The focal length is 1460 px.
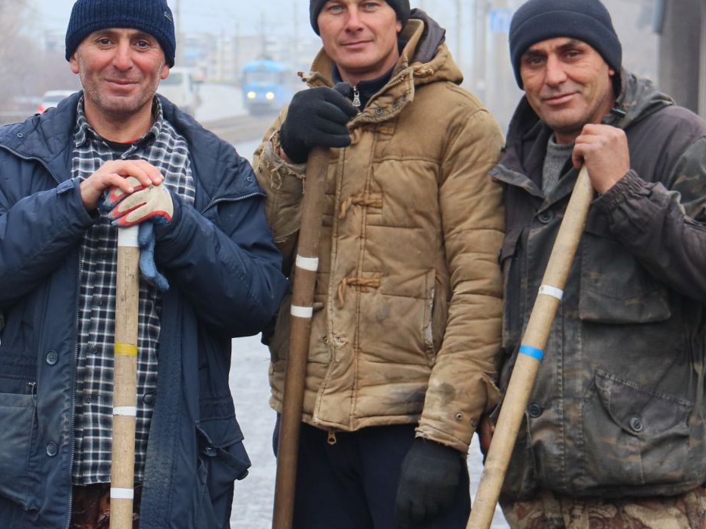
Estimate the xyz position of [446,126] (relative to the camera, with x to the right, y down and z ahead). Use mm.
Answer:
(203, -300, 3196)

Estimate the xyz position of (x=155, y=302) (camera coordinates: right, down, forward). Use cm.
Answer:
(-42, 8, 306)

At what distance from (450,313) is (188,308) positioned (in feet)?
1.84

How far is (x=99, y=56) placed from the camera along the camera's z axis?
3000mm

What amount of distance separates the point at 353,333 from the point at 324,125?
462 mm

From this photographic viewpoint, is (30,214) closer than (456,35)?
Yes

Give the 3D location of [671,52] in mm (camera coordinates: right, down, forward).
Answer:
(2892, -1931, 13485)

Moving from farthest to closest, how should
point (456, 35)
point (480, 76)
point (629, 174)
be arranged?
point (456, 35)
point (480, 76)
point (629, 174)

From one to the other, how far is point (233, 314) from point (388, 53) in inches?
27.6

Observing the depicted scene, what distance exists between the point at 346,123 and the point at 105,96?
517 millimetres

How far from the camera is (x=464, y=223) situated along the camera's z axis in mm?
3142

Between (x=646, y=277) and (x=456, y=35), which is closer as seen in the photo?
(x=646, y=277)

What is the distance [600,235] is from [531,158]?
27 cm

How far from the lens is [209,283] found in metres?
2.94

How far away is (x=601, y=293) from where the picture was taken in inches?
116

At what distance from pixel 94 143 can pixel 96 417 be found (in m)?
0.60

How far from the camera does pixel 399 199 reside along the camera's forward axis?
3174 mm

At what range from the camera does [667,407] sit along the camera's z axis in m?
2.93

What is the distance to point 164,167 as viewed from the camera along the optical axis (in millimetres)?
3097

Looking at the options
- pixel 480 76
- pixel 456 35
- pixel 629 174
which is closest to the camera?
pixel 629 174

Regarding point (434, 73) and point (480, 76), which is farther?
point (480, 76)

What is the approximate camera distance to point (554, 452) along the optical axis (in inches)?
116

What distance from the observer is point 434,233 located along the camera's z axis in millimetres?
3188
